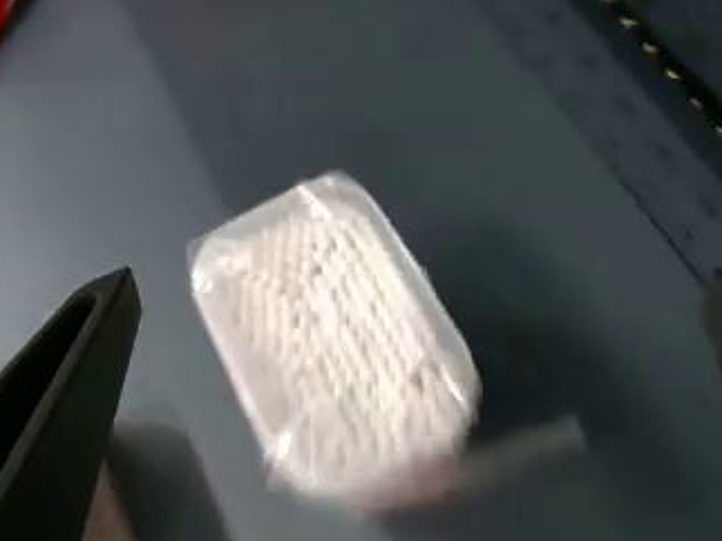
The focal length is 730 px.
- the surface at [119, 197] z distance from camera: 334 mm
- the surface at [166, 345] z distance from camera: 301 mm
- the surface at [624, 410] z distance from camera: 271 mm
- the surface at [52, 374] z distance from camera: 95 mm
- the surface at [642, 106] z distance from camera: 302 mm
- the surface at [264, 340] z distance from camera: 206 mm
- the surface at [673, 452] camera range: 262 mm
